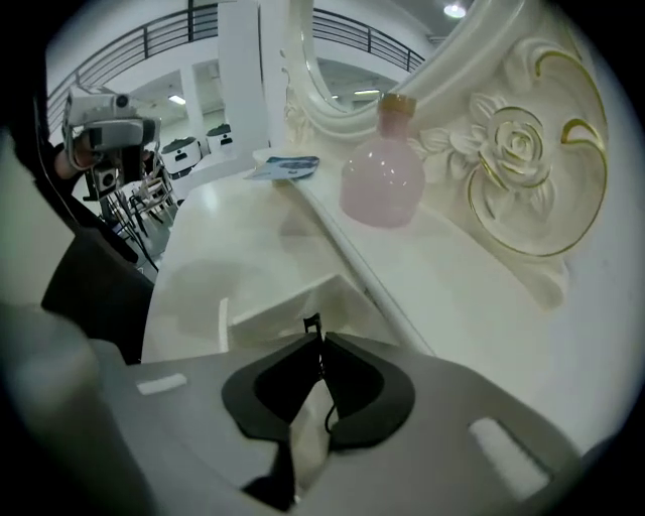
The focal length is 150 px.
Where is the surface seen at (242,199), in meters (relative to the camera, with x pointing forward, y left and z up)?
(0.382, 0.226, 0.163)

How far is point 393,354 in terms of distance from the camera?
65 millimetres

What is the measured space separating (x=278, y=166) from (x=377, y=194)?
0.217m

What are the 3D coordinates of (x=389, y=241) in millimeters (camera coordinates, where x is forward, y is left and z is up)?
(117, -53, 13)

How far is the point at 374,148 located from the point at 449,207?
0.106 m

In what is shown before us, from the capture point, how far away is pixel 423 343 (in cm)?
6.9

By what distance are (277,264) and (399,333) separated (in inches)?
7.26

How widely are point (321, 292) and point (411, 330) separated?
80mm

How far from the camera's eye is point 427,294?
0.281ft

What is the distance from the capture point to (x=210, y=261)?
22.8cm

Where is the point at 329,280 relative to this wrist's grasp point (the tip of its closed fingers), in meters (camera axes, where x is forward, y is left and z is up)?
(0.026, -0.012, 0.033)

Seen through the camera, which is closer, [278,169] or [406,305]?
[406,305]

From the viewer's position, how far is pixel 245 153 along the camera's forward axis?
34.58 inches

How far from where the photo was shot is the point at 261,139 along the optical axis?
2.835ft

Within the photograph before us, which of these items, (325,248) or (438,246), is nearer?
(438,246)

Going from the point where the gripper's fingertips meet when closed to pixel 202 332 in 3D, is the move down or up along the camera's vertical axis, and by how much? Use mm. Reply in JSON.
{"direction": "down", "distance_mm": 40}

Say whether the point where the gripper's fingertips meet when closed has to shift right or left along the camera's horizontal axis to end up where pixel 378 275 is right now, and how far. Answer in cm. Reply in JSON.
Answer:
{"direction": "right", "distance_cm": 4.3}

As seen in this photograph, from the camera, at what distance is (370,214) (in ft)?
0.408

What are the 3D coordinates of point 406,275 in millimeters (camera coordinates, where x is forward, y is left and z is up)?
(96, -56, -12)

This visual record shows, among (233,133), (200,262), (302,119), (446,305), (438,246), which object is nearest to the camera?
(446,305)

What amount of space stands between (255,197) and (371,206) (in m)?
0.369

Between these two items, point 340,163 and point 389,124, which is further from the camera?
point 340,163

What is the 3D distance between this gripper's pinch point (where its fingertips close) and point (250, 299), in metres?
0.115

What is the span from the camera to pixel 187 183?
0.816 m

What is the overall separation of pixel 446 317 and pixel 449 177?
140 mm

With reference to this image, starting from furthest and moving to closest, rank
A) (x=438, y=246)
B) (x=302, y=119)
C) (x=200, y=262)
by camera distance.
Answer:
(x=302, y=119) > (x=200, y=262) > (x=438, y=246)

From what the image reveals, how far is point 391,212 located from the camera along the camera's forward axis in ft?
0.380
